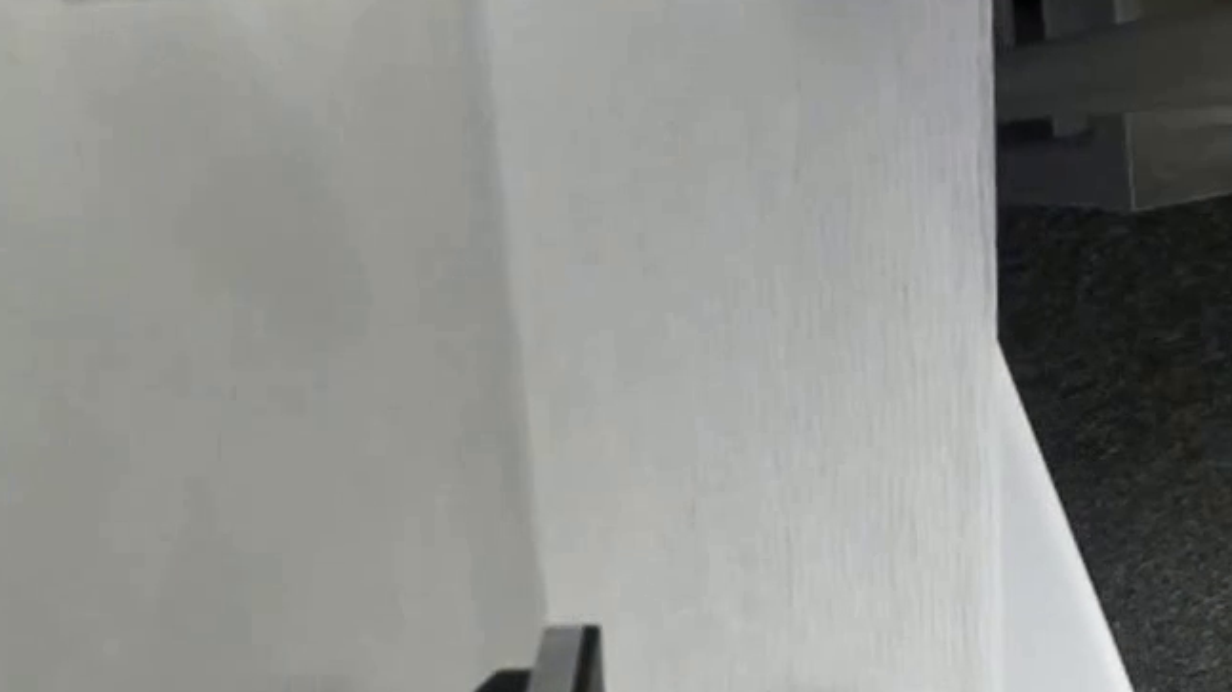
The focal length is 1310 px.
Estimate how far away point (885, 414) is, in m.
0.19
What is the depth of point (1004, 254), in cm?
108.8
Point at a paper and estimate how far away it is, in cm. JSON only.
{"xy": [739, 109], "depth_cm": 17.6}
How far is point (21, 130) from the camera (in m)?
0.16
